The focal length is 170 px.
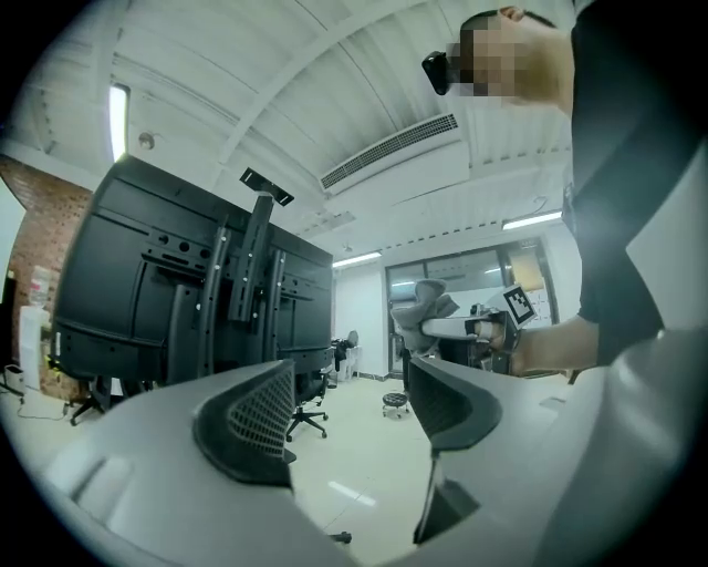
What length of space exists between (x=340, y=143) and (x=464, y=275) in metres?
3.513

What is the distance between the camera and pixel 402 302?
12.928 ft

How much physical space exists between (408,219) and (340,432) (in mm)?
3335

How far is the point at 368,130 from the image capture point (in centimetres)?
127.9

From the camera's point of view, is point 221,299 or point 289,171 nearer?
point 221,299

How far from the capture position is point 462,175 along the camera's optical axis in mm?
1384

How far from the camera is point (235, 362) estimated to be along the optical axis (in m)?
0.484

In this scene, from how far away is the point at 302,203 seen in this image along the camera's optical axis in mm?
2297

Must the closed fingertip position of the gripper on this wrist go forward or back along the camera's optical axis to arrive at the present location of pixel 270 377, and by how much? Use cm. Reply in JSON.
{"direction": "back", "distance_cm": 4.1}

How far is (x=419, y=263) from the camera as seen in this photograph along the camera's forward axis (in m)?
3.962

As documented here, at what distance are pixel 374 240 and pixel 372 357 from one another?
270.7cm

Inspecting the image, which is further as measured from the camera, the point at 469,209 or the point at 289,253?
the point at 469,209

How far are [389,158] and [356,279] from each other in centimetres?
343.2

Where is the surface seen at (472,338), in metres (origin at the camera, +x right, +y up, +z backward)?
(0.159, -0.077, -0.188)

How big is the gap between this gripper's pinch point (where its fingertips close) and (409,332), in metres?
0.143

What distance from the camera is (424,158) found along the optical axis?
4.137 ft

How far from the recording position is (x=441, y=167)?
4.387 feet

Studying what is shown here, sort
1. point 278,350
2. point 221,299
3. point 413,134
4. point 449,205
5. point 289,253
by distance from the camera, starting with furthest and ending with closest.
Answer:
1. point 449,205
2. point 413,134
3. point 289,253
4. point 278,350
5. point 221,299

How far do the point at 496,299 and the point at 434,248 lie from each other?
3836mm

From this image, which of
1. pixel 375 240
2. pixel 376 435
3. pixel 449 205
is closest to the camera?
pixel 376 435

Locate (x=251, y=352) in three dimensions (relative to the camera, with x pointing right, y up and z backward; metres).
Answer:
(-0.379, -0.272, -0.544)

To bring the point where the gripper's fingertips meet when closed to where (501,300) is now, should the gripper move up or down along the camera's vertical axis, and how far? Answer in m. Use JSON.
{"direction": "up", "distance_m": 0.024}

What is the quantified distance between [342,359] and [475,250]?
151.30 inches

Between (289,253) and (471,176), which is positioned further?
(471,176)

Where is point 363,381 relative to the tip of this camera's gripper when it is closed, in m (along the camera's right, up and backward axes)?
(0.229, -2.222, -3.316)

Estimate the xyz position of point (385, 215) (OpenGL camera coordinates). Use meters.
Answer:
(0.551, 1.098, -2.692)

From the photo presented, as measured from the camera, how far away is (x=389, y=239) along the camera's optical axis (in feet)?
11.742
